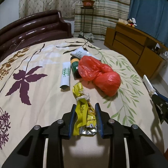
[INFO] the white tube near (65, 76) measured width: 1.9 cm
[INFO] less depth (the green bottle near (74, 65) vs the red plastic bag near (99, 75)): The red plastic bag
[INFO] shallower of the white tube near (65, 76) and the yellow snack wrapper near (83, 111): The yellow snack wrapper
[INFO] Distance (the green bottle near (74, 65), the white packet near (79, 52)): 6.6 cm
